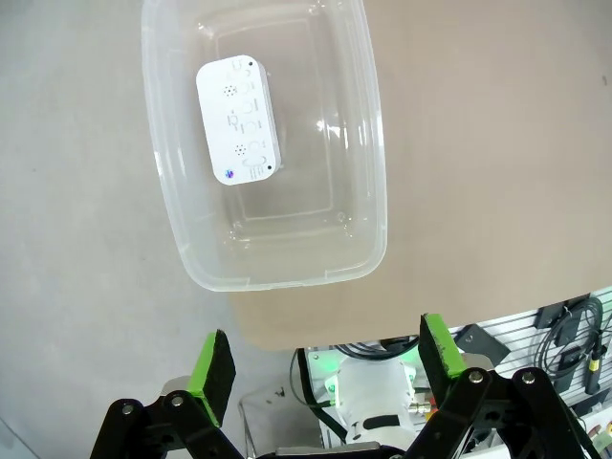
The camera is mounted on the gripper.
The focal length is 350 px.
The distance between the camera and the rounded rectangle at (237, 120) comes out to 0.34 m.
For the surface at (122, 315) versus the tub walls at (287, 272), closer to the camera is the tub walls at (287, 272).
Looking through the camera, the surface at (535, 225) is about 0.42 m away.
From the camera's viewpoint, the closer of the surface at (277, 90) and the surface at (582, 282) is the surface at (277, 90).
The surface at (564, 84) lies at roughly 0.36 m from the camera.
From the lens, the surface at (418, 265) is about 0.45 m away.
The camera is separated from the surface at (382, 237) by 0.33 m.
